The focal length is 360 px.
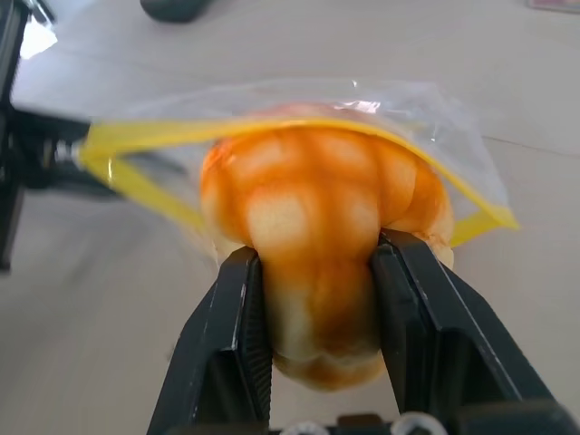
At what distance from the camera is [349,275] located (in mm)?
73

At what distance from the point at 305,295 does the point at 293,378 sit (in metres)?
0.026

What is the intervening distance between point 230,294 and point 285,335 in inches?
0.63

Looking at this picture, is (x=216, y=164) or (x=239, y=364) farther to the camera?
(x=216, y=164)

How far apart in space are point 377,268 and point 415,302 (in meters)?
0.011

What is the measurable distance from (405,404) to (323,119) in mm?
61

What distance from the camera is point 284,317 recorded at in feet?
0.243

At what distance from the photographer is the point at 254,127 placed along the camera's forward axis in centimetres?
8.6

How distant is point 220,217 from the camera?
8.6cm

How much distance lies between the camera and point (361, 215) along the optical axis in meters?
0.075

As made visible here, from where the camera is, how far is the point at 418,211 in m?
0.092

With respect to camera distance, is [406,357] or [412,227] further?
[412,227]

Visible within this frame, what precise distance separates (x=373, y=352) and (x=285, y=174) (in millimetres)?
43

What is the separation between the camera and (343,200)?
0.074 metres

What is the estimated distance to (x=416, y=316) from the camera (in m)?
0.061

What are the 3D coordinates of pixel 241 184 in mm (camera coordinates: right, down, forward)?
(-10, -7, 81)

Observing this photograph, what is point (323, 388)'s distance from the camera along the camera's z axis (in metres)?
0.085

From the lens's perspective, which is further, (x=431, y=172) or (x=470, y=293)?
(x=431, y=172)

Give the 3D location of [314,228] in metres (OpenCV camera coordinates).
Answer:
(0.006, 0.002, 0.072)

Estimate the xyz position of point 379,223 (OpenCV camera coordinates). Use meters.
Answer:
(0.021, 0.001, 0.080)
